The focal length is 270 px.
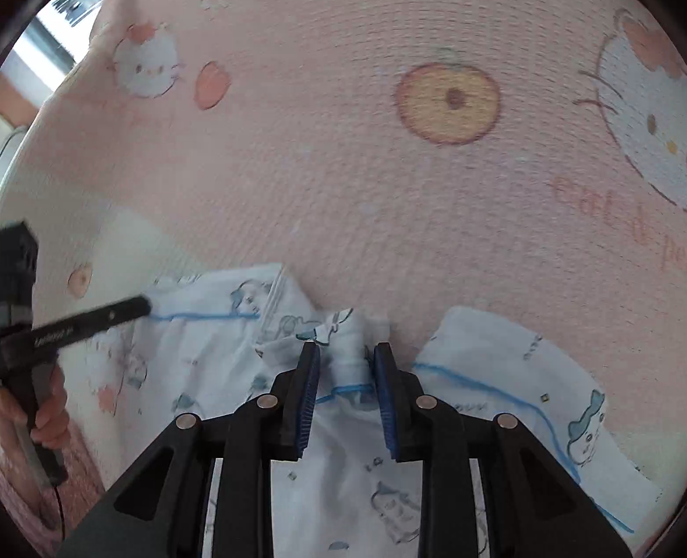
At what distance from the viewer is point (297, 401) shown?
8.3cm

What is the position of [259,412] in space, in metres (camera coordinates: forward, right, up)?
(0.073, -0.025, -0.041)

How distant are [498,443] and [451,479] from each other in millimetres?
22

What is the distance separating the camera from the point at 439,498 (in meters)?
0.041

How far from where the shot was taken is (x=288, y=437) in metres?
0.067

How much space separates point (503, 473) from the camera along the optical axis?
0.047m

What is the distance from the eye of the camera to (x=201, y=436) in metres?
0.063

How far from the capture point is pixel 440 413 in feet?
0.233

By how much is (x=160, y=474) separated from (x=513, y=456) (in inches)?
3.85

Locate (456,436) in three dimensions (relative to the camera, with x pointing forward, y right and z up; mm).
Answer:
(60, 31, -43)

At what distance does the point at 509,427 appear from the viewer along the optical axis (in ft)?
0.200

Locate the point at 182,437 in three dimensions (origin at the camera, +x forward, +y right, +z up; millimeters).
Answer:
(58, -47, -46)

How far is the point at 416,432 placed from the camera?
69 mm

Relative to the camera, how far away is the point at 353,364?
0.119 meters

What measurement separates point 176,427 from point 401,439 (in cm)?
6.7
